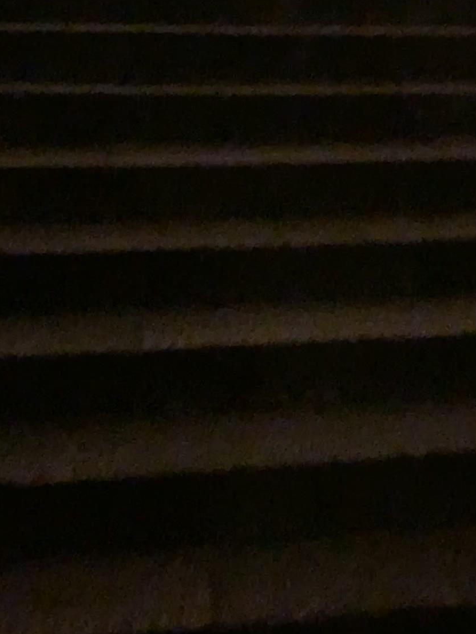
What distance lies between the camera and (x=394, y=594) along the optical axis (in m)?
1.76

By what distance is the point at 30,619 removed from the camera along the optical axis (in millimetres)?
1672

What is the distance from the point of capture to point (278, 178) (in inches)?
103

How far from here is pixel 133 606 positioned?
1.71m

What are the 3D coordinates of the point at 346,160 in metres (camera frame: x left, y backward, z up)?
(-0.32, -2.68, 0.46)

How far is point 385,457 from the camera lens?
1.94m

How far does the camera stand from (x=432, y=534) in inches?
75.4

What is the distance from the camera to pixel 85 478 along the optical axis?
1880 millimetres

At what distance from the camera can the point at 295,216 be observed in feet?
8.10

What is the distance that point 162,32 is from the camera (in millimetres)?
3263
